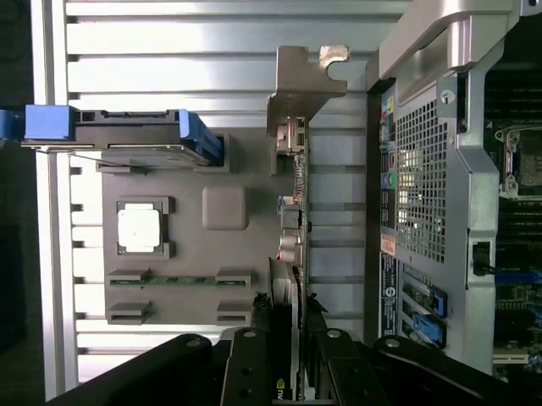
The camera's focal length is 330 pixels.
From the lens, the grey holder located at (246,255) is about 356 mm away.
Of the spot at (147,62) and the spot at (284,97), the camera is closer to the spot at (284,97).
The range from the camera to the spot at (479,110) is 200 mm.
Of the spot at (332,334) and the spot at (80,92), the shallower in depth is the spot at (332,334).
